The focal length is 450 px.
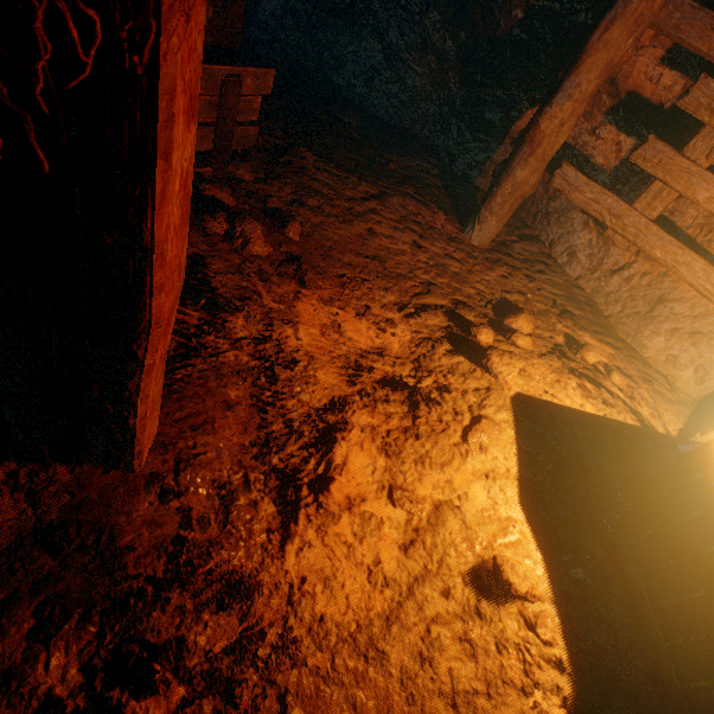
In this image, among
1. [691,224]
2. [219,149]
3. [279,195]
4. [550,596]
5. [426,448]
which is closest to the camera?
[550,596]

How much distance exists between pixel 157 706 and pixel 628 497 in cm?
255

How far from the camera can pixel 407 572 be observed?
225 centimetres

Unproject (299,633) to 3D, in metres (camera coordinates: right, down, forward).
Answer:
(-0.25, 1.18, 1.98)

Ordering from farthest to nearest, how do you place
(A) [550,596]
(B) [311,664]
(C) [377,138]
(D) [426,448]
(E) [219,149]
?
(C) [377,138] → (E) [219,149] → (D) [426,448] → (A) [550,596] → (B) [311,664]

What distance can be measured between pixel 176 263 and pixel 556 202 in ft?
16.1

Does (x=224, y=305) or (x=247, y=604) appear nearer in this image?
(x=247, y=604)

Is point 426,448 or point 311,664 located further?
point 426,448

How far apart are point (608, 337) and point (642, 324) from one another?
1.16ft

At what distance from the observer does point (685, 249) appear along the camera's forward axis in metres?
3.80

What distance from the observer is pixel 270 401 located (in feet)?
8.55

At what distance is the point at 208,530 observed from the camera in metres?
2.02

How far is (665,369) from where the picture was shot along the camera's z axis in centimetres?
423

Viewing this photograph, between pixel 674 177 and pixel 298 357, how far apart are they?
11.4 feet

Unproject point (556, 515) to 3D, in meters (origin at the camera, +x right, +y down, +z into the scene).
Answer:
(1.20, 0.95, 2.75)

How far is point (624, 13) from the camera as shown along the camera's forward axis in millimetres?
3151

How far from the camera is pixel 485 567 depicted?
235cm

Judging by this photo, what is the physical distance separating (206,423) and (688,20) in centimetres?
439

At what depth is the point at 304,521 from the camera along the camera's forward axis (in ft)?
7.39

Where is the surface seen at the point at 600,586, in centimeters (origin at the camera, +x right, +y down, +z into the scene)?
(129, 121, 242)

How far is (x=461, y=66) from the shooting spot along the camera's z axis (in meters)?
5.05

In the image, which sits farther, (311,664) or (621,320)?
(621,320)

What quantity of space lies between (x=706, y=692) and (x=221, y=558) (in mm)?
2264
